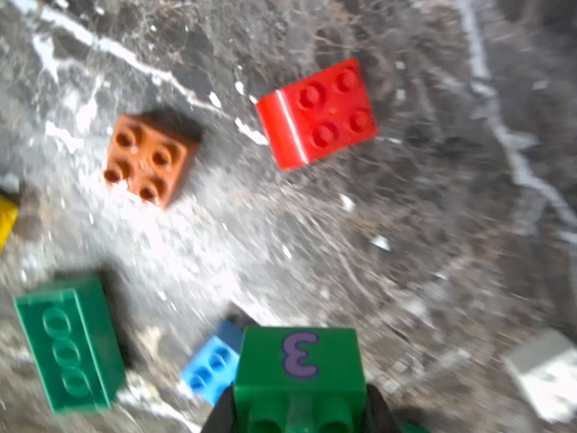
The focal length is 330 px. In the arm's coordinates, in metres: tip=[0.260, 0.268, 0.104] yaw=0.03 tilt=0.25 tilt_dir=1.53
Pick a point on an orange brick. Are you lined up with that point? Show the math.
Orange brick: pixel (148, 154)
Going straight down, the gripper lands at: (298, 398)
Offset right in the picture ≈ -0.065 m
Offset up in the picture ≈ 0.060 m
Picture right, in the arm's axes = (cos(yaw), sin(yaw)) = (cos(0.03), sin(0.03)) = (1.000, 0.030)
Picture up, in the arm's axes = (-sin(yaw), cos(yaw)) = (-0.030, 1.000)
Move = offset right × picture right + offset up × picture up = -0.065 × (1.000, 0.030) + 0.060 × (-0.030, 1.000) = (-0.067, 0.058) m
New position = tip + move = (0.260, 0.268) + (-0.067, 0.058) = (0.193, 0.326) m
Length of the move = √((-0.067)² + 0.058²) = 0.089 m
Lined up (within 0.02 m)? 0.089 ≥ 0.02, so no
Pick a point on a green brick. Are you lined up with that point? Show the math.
Green brick: pixel (62, 312)
Going straight down, the gripper lands at: (298, 398)
Offset right in the picture ≈ -0.114 m
Offset up in the picture ≈ -0.012 m (measured in the arm's xy plane; from this camera angle, the point appears above the landing spot)
Picture right, in the arm's axes = (cos(yaw), sin(yaw)) = (cos(0.03), sin(0.03)) = (1.000, 0.030)
Picture up, in the arm's axes = (-sin(yaw), cos(yaw)) = (-0.030, 1.000)
Move = offset right × picture right + offset up × picture up = -0.114 × (1.000, 0.030) + (-0.012) × (-0.030, 1.000) = (-0.114, -0.015) m
New position = tip + move = (0.260, 0.268) + (-0.114, -0.015) = (0.146, 0.253) m
Length of the move = √((-0.114)² + (-0.015)²) = 0.115 m
Lined up (within 0.02 m)? 0.115 ≥ 0.02, so no
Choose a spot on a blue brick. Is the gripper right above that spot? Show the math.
Blue brick: pixel (210, 371)
Going straight down, the gripper lands at: (298, 398)
Offset right in the picture ≈ -0.044 m
Offset up in the picture ≈ -0.044 m (measured in the arm's xy plane; from this camera angle, the point appears above the landing spot)
Picture right, in the arm's axes = (cos(yaw), sin(yaw)) = (cos(0.03), sin(0.03)) = (1.000, 0.030)
Picture up, in the arm's axes = (-sin(yaw), cos(yaw)) = (-0.030, 1.000)
Move = offset right × picture right + offset up × picture up = -0.044 × (1.000, 0.030) + (-0.044) × (-0.030, 1.000) = (-0.043, -0.045) m
New position = tip + move = (0.260, 0.268) + (-0.043, -0.045) = (0.217, 0.223) m
Length of the move = √((-0.043)² + (-0.045)²) = 0.062 m
Lined up (within 0.02 m)? 0.062 ≥ 0.02, so no
